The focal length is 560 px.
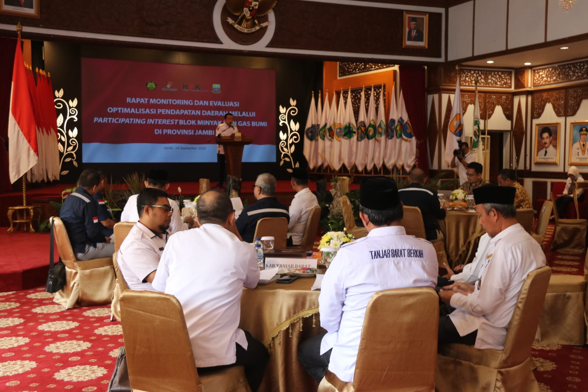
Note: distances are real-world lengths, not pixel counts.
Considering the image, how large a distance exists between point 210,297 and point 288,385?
90 centimetres

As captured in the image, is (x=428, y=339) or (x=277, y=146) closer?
(x=428, y=339)

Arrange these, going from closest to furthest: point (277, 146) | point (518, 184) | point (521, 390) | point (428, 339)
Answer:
point (428, 339) < point (521, 390) < point (518, 184) < point (277, 146)

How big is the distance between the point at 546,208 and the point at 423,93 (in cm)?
637

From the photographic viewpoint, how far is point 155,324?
2402 millimetres

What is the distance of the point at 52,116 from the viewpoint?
11.0 metres

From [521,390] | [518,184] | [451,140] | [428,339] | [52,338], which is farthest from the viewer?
[451,140]

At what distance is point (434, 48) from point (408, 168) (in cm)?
259

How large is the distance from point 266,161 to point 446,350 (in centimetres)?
1157

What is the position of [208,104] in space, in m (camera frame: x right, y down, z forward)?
(-2.05, -2.18, 13.42)

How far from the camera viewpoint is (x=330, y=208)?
29.9 ft

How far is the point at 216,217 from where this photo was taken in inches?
110

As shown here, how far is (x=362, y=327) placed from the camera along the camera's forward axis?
238 centimetres

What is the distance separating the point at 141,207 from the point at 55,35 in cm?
692

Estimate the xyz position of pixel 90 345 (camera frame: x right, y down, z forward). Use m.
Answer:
(-1.61, 1.18, 4.43)

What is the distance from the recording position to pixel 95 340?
455 cm

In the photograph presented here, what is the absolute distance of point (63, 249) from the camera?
5531 mm

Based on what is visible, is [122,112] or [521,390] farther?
[122,112]

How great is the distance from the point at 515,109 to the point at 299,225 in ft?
29.3

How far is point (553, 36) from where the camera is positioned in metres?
9.87

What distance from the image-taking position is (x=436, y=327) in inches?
95.4

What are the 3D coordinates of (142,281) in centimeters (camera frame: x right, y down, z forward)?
(-91, 51, 335)
